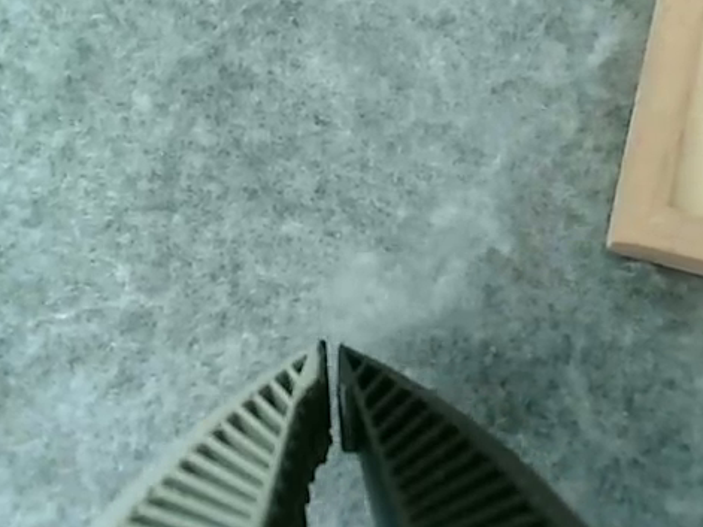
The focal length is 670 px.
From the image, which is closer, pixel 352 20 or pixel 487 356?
pixel 487 356

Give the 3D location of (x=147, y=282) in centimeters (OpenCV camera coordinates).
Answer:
(-4.7, 0.5, 16.1)

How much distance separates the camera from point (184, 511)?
89mm

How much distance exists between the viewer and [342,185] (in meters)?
0.16

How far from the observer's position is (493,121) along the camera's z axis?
163 millimetres

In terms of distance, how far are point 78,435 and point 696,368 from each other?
0.14 metres

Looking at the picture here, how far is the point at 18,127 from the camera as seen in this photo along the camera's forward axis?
0.17m

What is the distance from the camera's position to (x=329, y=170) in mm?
164

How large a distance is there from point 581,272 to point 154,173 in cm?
10.4

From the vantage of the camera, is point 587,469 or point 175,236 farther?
point 175,236

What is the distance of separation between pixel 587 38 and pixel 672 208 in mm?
48

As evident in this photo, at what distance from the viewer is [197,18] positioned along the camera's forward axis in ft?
0.58

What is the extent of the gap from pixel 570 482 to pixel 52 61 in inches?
6.30

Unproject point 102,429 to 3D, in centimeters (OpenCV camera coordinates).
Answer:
(-5.5, 3.7, 15.3)

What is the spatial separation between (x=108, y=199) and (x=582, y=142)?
115mm

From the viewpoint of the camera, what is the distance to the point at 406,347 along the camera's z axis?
15.1 centimetres

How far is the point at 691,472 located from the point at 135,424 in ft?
0.40

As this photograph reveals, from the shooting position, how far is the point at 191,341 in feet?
0.51

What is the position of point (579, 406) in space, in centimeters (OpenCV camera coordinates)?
(5.0, 3.1, 14.5)

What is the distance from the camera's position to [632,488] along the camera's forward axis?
0.14 metres
